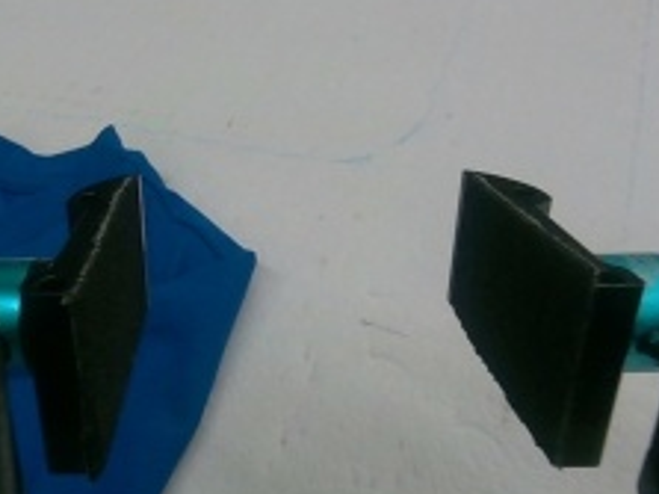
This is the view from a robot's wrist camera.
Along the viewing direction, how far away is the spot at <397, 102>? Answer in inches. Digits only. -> 10.3
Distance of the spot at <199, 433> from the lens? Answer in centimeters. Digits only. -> 17.5
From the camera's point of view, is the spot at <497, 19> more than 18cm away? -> Yes
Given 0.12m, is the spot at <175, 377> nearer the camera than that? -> No
